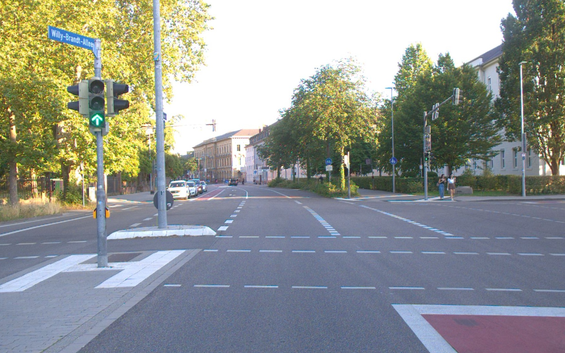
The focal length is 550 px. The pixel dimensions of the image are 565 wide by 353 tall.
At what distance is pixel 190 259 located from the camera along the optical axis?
10620 mm

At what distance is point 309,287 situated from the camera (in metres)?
7.94

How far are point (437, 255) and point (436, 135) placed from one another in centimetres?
3456

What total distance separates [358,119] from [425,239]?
98.9 ft

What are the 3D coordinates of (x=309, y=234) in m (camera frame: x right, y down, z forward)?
(0.76, 1.56, 15.57)

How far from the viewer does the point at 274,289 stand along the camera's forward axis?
7856 millimetres

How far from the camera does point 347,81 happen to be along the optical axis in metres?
44.4

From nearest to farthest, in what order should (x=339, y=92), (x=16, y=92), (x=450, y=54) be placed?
1. (x=16, y=92)
2. (x=339, y=92)
3. (x=450, y=54)

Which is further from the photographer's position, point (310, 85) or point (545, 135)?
point (310, 85)

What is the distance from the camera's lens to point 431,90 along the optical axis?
4592cm

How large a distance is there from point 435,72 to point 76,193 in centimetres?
3044

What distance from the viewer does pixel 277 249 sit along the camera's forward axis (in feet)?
40.1

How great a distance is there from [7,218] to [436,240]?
18940 mm

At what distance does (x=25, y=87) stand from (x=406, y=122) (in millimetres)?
30961

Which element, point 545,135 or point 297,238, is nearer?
point 297,238

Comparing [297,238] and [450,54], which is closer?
[297,238]

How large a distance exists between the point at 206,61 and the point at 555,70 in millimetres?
25201

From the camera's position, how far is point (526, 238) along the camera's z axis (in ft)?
48.4

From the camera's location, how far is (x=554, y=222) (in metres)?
19.7

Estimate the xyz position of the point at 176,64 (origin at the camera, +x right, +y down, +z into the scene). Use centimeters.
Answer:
(-778, -777, 4051)

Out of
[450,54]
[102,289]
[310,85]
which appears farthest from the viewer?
[310,85]

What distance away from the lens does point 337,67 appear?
141ft

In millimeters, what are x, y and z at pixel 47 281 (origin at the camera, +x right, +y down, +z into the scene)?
(-3712, 1584, 8781)
